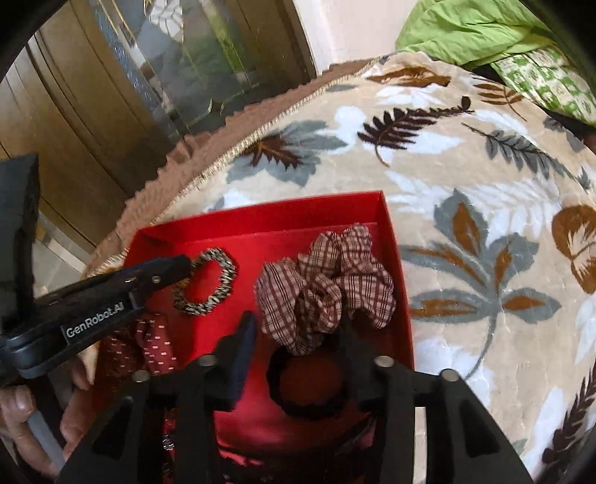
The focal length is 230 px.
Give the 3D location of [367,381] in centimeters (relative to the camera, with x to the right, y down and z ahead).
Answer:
(2.6, 4.3, 6.9)

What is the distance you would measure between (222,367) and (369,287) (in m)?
0.086

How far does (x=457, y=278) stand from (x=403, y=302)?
6.6 centimetres

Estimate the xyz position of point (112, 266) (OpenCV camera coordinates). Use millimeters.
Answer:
(-235, 11, 228)

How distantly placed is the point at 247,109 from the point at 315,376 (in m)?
0.428

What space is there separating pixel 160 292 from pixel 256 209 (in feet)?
0.403

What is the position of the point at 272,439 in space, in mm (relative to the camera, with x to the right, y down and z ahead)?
(-13, 114, 110)

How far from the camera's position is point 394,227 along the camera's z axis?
0.552 ft

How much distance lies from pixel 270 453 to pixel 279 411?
1.25 inches

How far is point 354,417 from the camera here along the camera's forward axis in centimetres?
10.8

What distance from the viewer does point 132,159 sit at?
1.555 ft

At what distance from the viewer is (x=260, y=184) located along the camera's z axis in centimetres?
23.6

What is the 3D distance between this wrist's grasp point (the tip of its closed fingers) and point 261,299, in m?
0.024

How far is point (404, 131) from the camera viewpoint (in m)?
0.217

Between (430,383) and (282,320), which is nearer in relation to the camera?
(430,383)

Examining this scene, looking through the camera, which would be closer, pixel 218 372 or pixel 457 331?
pixel 218 372

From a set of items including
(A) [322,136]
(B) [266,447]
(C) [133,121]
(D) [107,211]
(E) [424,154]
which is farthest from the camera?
(D) [107,211]

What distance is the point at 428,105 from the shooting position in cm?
22.2

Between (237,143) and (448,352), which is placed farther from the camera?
(237,143)

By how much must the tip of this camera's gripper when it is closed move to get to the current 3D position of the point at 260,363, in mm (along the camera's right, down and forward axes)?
(-23, 34, 10)

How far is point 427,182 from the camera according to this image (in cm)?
18.2

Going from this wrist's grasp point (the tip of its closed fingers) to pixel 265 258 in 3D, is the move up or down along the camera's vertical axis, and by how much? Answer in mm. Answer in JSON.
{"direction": "up", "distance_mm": 36}

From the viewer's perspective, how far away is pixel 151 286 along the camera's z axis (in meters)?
0.122

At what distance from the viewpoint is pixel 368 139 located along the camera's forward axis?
0.228m

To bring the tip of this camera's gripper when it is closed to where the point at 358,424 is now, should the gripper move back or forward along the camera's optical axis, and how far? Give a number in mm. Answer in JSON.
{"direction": "back", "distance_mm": 25}

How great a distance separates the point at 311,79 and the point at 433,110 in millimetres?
664

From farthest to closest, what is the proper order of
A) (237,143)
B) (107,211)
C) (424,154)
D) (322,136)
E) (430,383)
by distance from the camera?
(107,211)
(237,143)
(322,136)
(424,154)
(430,383)
